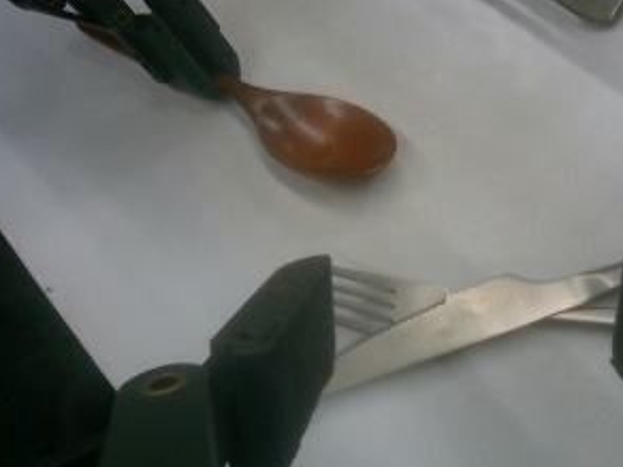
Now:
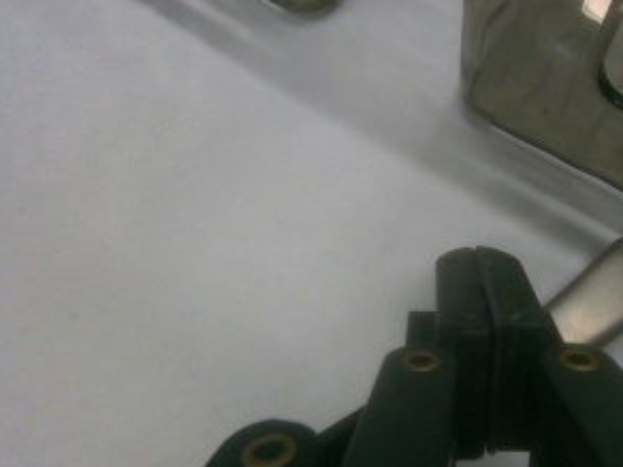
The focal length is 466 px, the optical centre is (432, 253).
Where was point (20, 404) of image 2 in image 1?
[434, 216]
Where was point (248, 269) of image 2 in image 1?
[565, 166]
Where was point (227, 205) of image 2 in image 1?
[550, 129]
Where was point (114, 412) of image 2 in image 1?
[489, 229]
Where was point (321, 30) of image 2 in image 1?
[605, 37]
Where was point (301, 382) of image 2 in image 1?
[600, 231]
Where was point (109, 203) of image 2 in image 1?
[478, 117]
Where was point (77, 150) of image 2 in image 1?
[456, 85]
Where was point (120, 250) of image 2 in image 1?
[486, 144]
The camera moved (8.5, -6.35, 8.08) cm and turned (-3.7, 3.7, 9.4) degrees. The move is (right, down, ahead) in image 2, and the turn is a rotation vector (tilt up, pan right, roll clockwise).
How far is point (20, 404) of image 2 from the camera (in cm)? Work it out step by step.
Match in image 1: (434, 216)
Lens distortion: small
With the camera's turn undone = (434, 216) rotated by (3.7, -3.7, -9.4) degrees = (395, 188)
Shift in x = 395 - 20 = 375 px
Pixels from centre = 395 - 432 = -37 px
Depth = (focal length × move right - pixels from centre × move ahead) / shift = (466 × 8.5 - (-37) × 8.08) / 375 = (3961 - (-298.96)) / 375 = 4259.96 / 375 = 11.4 cm
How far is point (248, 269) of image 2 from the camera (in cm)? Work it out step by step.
Match in image 1: (565, 166)
Lens distortion: small
With the camera's turn undone = (565, 166) rotated by (3.7, -3.7, -9.4) degrees = (517, 118)
Shift in x = 517 - 248 = 269 px
Pixels from centre = 517 - 432 = 85 px
Depth = (focal length × move right - pixels from centre × move ahead) / shift = (466 × 8.5 - 85 × 8.08) / 269 = (3961 - 686.8) / 269 = 3274.2 / 269 = 12.2 cm
